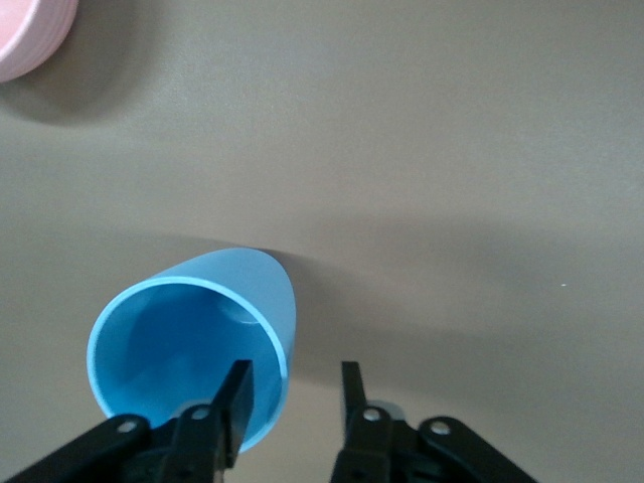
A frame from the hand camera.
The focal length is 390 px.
Tell me the distance from the viewpoint to the spot at (126, 260). Use a full sentence.
=> The spot at (126, 260) lies at roughly 25.2 cm from the camera.
Not the pixel distance, the real one: how far is the spot at (17, 135) from the spot at (349, 166)? Use a full sentence.
=> A string stretched from the spot at (17, 135) to the spot at (349, 166) would measure 20.6 cm.
Checking: how far is the spot at (505, 125) from my camera right now? Use a full sentence.
=> Relative to the camera, the spot at (505, 125) sits at a depth of 22.7 cm.
What depth does the camera see the spot at (349, 166) at? Use a full sentence.
=> The camera depth at the spot at (349, 166) is 23.5 cm.
